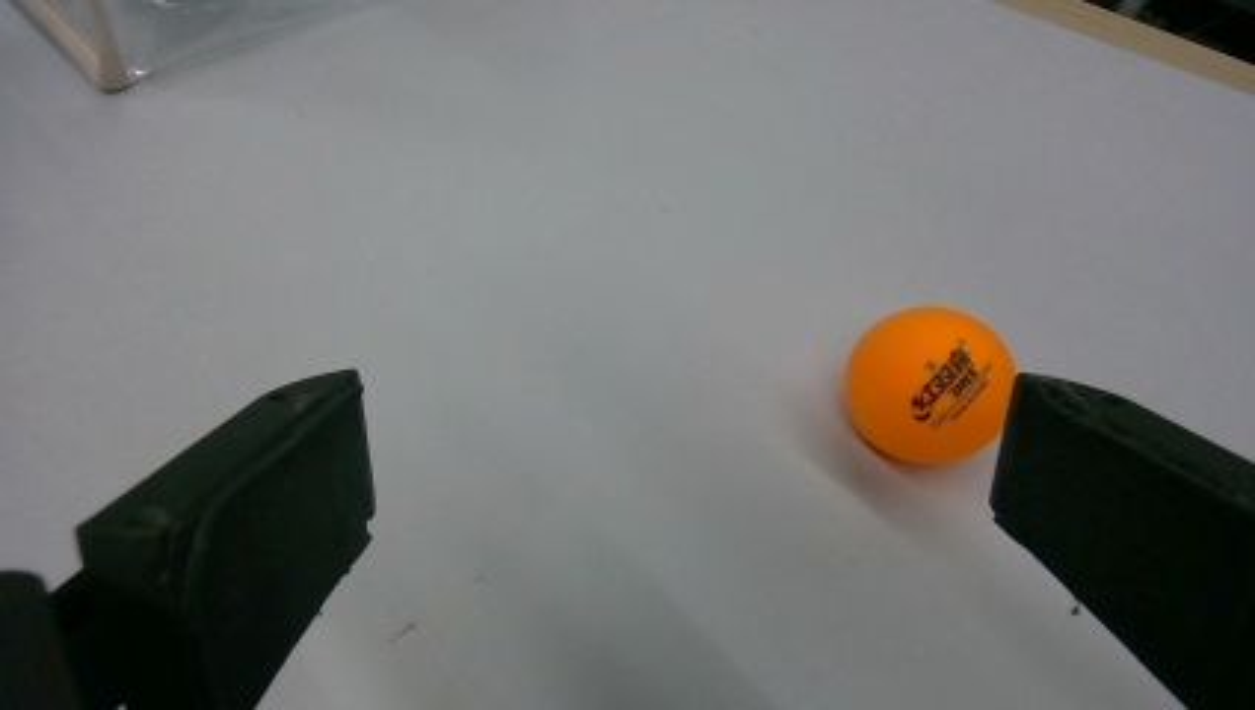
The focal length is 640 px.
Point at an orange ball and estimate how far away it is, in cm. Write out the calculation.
Position in the image: (930, 368)
Edges: (912, 462), (943, 309)
Apparent span = √((943 - 912)² + (462 - 309)²) = 156 px
True span ≈ 3.8 cm
Depth = focal length · true span / apparent span = 640 · 3.8 / 156 = 15.6 cm
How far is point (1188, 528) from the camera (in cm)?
6.9
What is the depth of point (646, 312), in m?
0.198
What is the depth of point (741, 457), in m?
0.171
